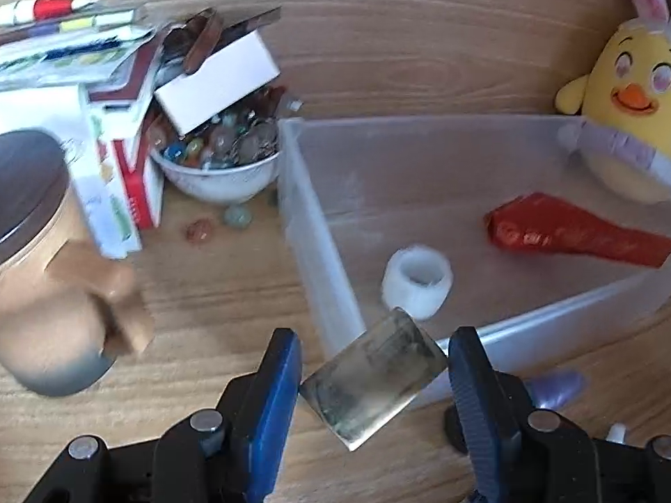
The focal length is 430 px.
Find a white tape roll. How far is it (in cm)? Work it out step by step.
Location: (417, 280)
Edges: (385, 268), (448, 294)
Size in pixels = √((448 - 385)² + (294 - 268)²) = 68 px
Actual size ≈ 3.7 cm
Depth = focal length × actual size / size in pixels = 430 × 3.7 / 68 = 23.4 cm
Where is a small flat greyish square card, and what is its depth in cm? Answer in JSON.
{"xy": [374, 385], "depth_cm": 11.2}
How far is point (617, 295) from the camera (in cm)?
18.9
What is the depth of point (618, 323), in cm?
24.6
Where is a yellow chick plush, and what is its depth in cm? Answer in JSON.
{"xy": [656, 96], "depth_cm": 29.8}
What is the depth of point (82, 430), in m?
0.163
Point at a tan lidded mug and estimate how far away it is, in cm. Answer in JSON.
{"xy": [22, 263], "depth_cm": 11.7}
